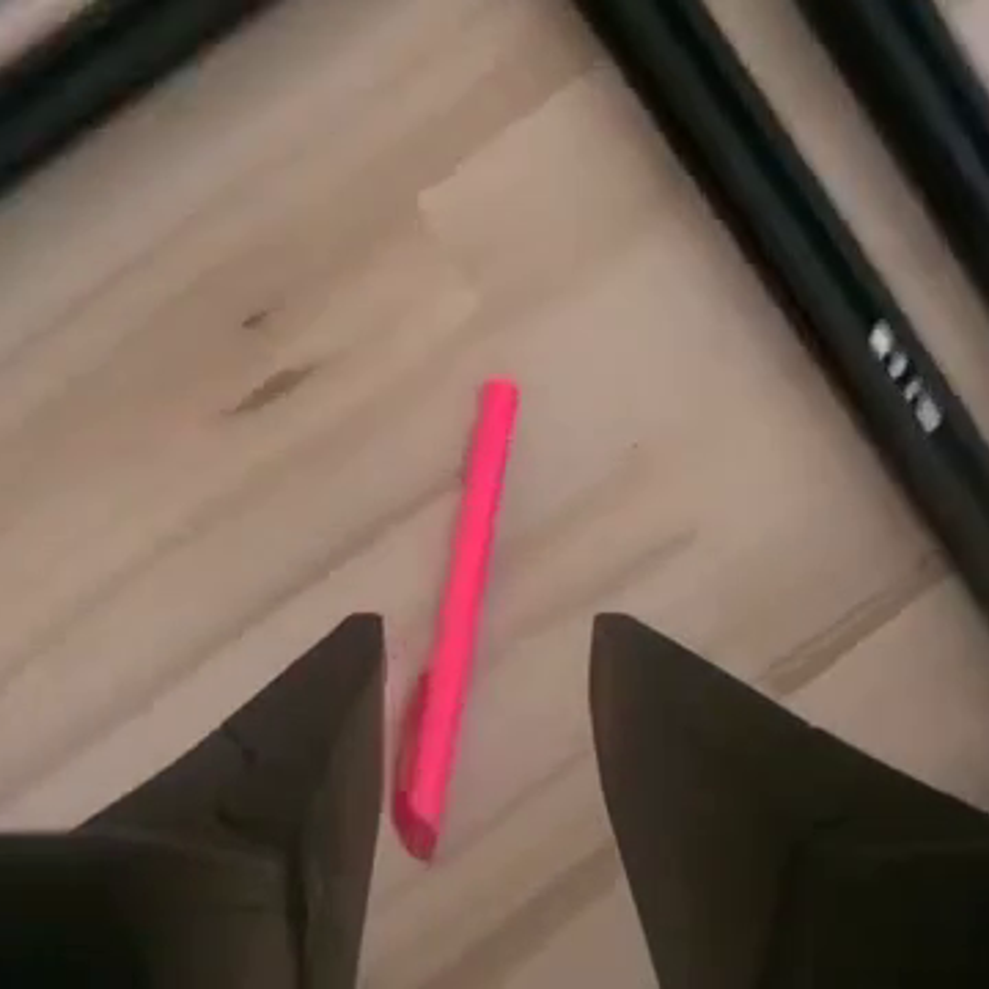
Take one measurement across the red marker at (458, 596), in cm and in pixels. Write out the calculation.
Physical size ≈ 14.0 cm
Opposite edges: (409, 848), (501, 379)
Apparent size = √((501 − 409)² + (848 − 379)²) = 478 px
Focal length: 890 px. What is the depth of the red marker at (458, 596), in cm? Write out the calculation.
Distance from the camera = focal length × physical size / apparent size = 890 × 14.0 / 478 = 26.1 cm
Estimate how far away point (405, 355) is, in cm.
25.7
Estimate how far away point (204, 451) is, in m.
0.25
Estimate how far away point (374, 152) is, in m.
0.25
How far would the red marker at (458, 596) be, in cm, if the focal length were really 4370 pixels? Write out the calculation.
Distance from the camera = focal length × physical size / apparent size = 4370 × 14.0 / 478 = 128.0 cm
